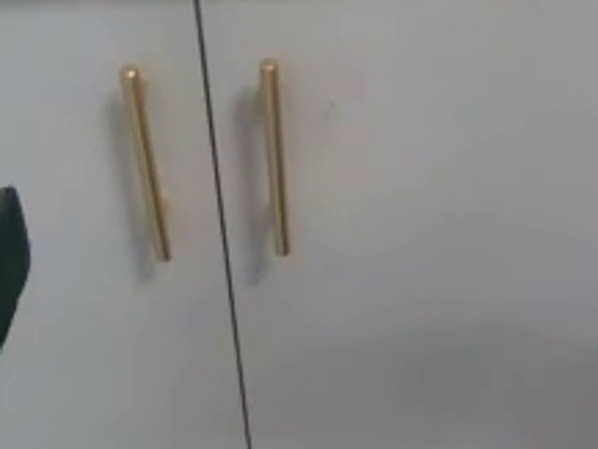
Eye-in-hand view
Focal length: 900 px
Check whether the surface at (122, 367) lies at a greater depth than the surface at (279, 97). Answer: Yep.
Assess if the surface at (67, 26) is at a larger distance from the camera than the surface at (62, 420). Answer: Nope.
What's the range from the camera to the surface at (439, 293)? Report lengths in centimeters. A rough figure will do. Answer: 66 centimetres.
